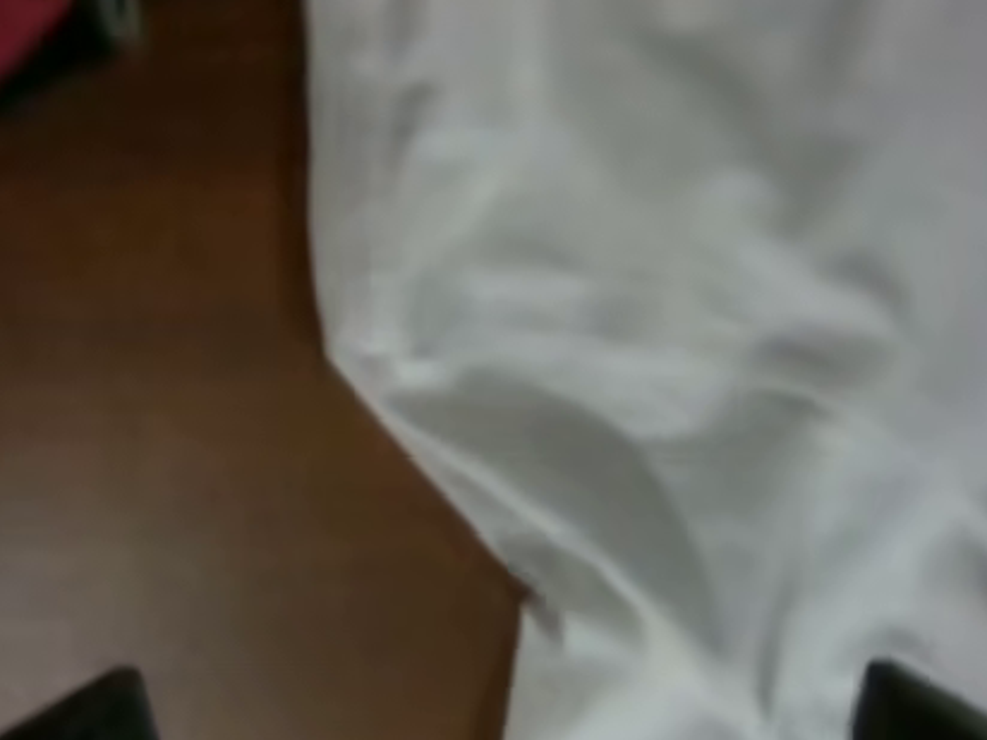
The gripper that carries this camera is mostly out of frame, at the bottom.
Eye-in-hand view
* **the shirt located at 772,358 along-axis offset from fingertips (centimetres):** 11.0
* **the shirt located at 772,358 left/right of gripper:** right
